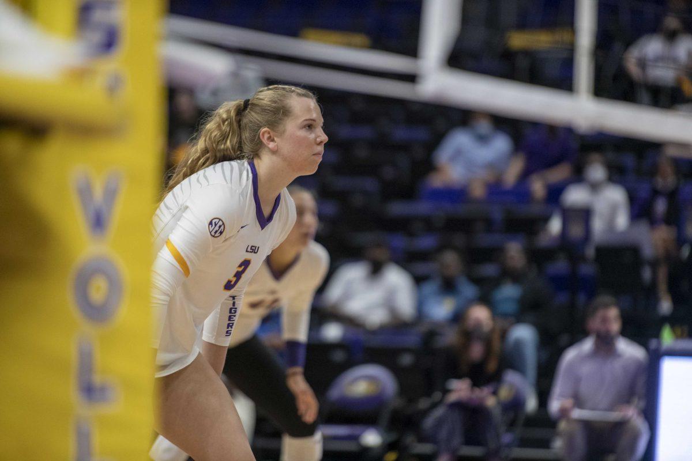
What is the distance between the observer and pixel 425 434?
43.7ft

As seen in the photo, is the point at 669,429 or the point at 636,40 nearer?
the point at 669,429

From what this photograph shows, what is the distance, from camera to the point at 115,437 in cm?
305

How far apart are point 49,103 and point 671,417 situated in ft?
25.0

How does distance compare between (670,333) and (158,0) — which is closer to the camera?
(158,0)

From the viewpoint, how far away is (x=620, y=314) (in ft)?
46.8

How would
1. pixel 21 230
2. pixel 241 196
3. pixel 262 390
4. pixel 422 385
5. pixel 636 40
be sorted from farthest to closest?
pixel 636 40
pixel 422 385
pixel 262 390
pixel 241 196
pixel 21 230

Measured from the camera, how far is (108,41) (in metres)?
2.88

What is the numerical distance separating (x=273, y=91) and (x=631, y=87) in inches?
485

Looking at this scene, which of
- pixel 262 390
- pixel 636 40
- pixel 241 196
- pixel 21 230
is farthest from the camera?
pixel 636 40

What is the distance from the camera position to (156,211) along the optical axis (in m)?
6.36

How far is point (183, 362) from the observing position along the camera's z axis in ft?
21.0

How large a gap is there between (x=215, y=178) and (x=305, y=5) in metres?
23.8

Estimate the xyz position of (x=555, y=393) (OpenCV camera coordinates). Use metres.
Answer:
(1.65, 1.29, 13.69)

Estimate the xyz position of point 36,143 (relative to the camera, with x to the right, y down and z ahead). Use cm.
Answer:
(-50, -14, 282)

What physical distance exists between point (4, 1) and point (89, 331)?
0.63 metres

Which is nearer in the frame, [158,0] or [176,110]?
[158,0]

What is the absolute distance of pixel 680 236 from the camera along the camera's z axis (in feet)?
54.2

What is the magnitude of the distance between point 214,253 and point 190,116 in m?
15.1

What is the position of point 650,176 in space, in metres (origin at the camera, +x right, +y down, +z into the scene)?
(3.67, -0.66, 20.94)

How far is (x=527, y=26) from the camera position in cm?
2420

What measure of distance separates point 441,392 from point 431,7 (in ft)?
20.8

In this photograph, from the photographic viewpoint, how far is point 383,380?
44.6 ft
